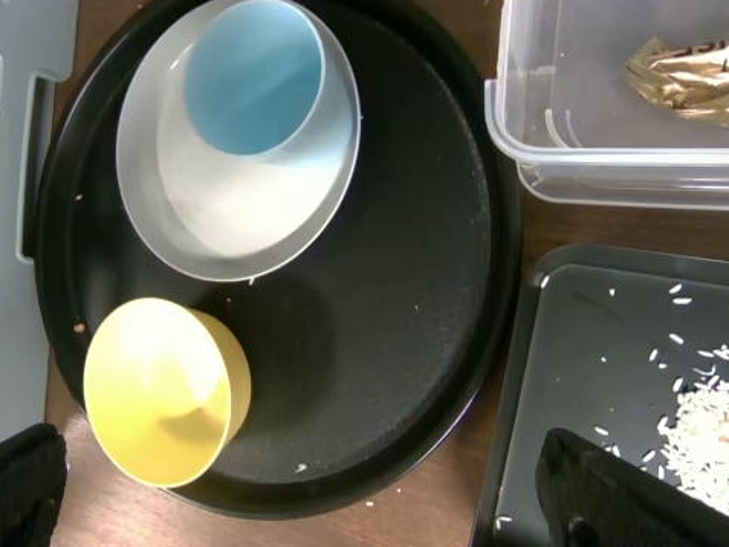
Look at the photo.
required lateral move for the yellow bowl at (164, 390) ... left
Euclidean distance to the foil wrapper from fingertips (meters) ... 0.253
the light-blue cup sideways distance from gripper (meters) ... 0.024 left
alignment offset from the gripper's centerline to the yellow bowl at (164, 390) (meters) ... 0.100 left and 0.160 down
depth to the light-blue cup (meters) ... 0.272
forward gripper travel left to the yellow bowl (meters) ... 0.222
